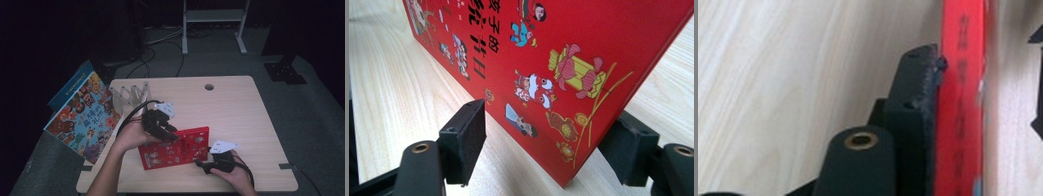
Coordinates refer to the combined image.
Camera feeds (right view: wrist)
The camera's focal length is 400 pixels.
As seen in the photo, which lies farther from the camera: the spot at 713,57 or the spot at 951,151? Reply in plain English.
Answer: Comparing how far the spot at 713,57 and the spot at 951,151 are from the camera, the farther is the spot at 713,57.
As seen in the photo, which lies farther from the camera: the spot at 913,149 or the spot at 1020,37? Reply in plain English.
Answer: Comparing how far the spot at 913,149 and the spot at 1020,37 are from the camera, the farther is the spot at 1020,37.
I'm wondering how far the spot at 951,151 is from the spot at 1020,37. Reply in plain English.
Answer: Going straight from the spot at 1020,37 to the spot at 951,151 covers 0.213 metres.
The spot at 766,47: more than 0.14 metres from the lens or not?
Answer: yes
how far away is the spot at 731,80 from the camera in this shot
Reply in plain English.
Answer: The spot at 731,80 has a depth from the camera of 0.285 metres.
